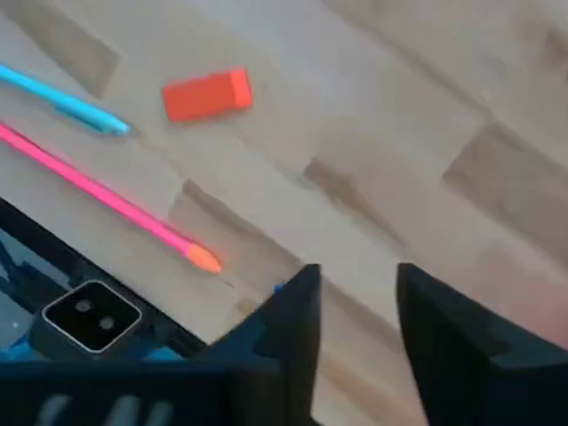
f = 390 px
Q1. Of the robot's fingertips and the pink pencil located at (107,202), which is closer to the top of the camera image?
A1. The pink pencil located at (107,202)

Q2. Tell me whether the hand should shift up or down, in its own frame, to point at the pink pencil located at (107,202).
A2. Down

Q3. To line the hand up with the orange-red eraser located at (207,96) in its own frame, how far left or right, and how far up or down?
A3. 78 mm left / 42 mm up

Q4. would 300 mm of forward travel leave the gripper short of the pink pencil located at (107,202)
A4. No

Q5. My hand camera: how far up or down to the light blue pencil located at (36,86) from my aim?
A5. 47 mm up

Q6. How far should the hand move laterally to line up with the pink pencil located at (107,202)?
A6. 152 mm left

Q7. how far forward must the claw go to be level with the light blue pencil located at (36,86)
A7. Approximately 149 mm

